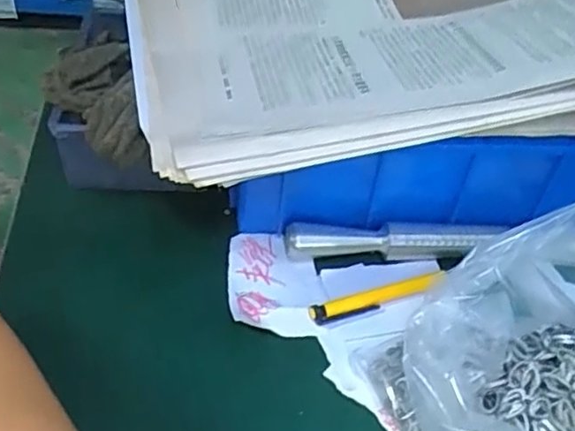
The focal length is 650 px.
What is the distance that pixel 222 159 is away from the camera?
30.3 cm

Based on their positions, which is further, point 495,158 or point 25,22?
point 25,22

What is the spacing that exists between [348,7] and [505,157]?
0.134 metres

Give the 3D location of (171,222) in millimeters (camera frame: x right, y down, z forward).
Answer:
(-73, 4, 416)

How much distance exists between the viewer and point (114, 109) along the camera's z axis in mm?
368

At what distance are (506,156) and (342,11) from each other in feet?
0.439

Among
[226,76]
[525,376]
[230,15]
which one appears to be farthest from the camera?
[230,15]

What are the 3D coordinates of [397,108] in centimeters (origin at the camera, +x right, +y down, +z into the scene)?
(5.4, -5.3, 32.0)

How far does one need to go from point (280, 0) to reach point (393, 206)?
143mm

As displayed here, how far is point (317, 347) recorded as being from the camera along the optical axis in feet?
1.160

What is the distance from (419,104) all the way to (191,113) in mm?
115

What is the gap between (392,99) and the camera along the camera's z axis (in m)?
0.325

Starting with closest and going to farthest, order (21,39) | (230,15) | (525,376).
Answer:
(525,376), (230,15), (21,39)

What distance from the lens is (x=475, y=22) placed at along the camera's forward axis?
1.277 feet

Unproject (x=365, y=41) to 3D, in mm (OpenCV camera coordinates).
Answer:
(45, -100, 374)

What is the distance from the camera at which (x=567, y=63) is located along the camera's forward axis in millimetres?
333

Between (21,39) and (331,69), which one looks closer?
(331,69)

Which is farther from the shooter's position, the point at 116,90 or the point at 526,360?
the point at 116,90

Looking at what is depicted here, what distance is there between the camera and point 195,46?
374 millimetres

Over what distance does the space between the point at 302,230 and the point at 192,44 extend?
0.124 metres

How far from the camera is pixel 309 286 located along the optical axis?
378mm

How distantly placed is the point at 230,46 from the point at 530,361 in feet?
0.773

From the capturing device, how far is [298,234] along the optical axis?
38.6 centimetres
